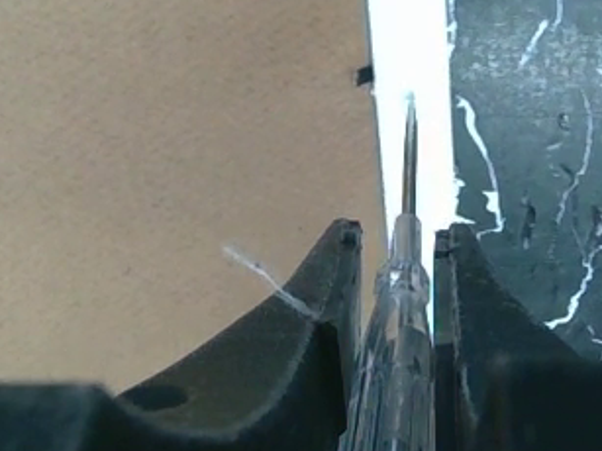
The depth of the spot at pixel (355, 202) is 22.2 centimetres.
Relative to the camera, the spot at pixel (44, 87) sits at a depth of 21.3 centimetres.
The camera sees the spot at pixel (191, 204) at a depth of 22.5 centimetres.
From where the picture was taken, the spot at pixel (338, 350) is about 9.5 centimetres away.
